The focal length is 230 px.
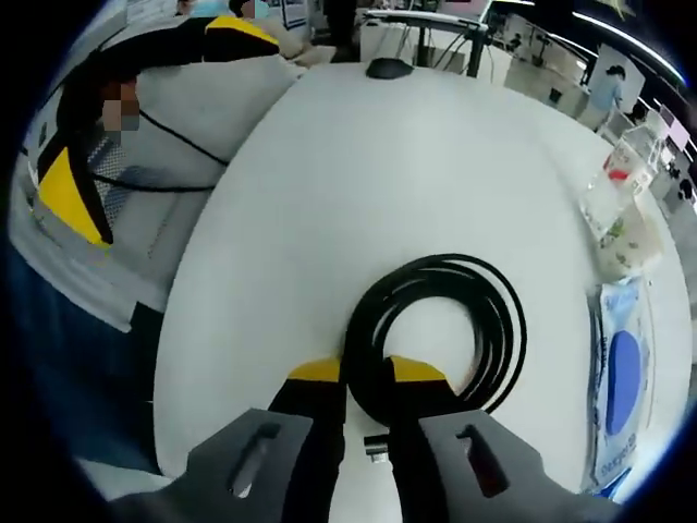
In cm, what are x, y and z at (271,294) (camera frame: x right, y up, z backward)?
(-5.7, -2.6, -13.9)

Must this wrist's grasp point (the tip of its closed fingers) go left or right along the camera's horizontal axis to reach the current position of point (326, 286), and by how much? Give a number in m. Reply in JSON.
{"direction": "left", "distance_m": 0.033}

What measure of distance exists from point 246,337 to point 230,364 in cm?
2.2

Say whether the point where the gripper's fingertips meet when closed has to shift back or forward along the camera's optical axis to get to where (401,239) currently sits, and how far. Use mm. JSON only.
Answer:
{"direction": "forward", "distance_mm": 30}

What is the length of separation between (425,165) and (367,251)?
108 millimetres

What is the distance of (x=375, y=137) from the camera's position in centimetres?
22.0

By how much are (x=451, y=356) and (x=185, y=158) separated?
0.29 metres

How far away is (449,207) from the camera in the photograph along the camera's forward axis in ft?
0.57

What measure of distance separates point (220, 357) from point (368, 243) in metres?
0.13

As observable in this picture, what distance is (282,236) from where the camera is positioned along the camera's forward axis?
160mm

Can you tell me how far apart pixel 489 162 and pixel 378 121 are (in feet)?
0.44

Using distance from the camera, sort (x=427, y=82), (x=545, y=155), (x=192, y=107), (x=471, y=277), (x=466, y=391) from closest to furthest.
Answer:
(x=466, y=391) < (x=471, y=277) < (x=192, y=107) < (x=545, y=155) < (x=427, y=82)

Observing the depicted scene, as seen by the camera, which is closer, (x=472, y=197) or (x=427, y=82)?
(x=472, y=197)

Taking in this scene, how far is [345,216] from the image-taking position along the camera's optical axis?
16.8cm

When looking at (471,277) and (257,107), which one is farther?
(257,107)

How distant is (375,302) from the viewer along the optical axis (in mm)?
127

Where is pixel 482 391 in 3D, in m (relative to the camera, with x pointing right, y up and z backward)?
(0.071, -0.080, -0.103)

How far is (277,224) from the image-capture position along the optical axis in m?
0.17

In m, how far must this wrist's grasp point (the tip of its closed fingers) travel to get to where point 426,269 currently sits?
0.06

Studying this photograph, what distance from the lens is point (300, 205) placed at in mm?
174

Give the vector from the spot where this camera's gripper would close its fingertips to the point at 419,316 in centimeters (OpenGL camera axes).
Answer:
(2.4, 1.8, -0.4)

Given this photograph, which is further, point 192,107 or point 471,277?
point 192,107

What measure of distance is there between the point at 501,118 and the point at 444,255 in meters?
0.31

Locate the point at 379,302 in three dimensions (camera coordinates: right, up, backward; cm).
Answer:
(1.0, -2.7, -12.7)

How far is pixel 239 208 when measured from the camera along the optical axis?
6.88 inches

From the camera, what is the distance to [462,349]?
12.1 cm

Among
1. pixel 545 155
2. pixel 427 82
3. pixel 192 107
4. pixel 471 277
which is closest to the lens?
pixel 471 277
